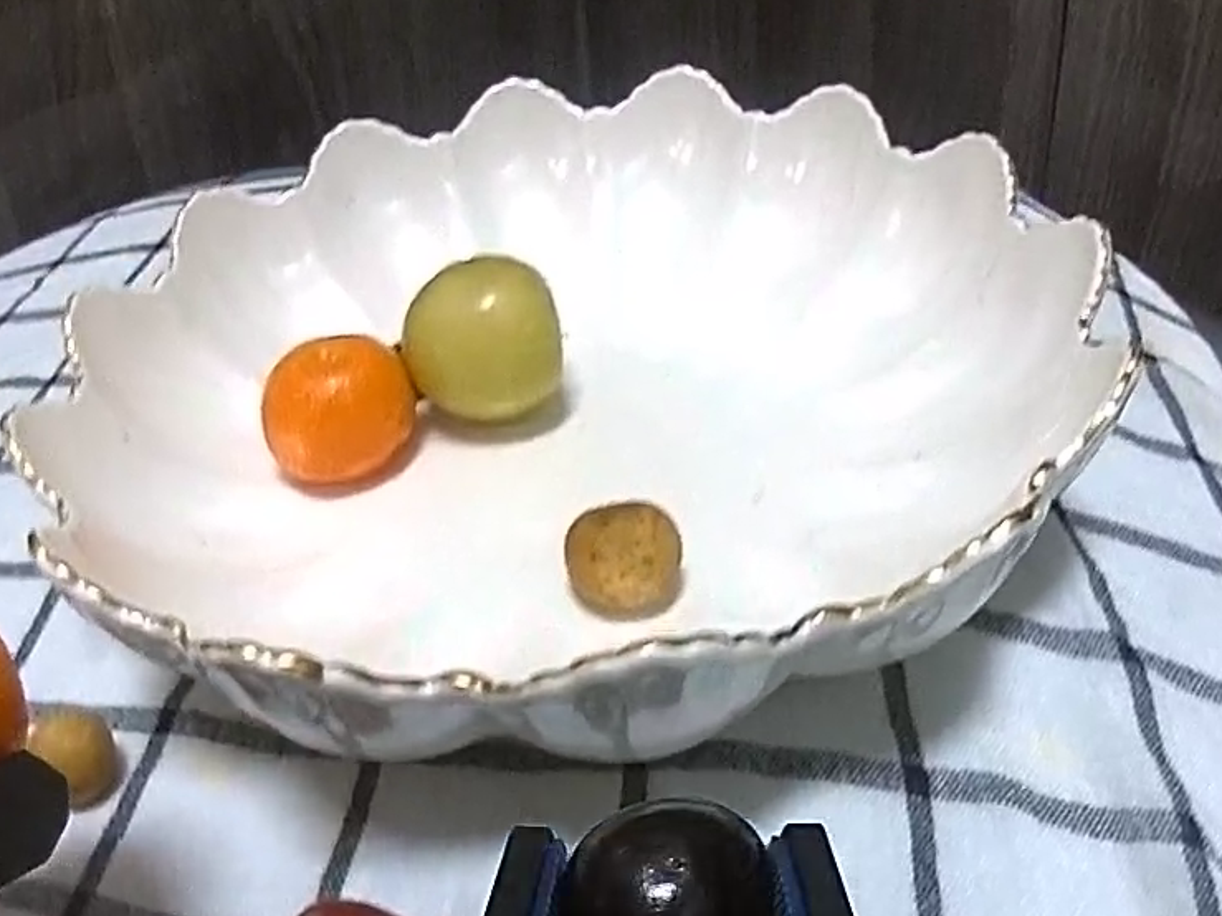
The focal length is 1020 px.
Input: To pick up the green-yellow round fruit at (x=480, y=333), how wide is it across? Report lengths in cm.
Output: 4.4 centimeters or so.
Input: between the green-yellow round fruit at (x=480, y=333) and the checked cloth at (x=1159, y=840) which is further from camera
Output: The green-yellow round fruit is further away.
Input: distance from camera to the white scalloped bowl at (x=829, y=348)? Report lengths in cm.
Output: 31.0 centimeters, roughly.
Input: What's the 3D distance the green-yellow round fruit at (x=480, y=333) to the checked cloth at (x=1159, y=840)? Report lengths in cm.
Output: It's about 20.9 centimeters.
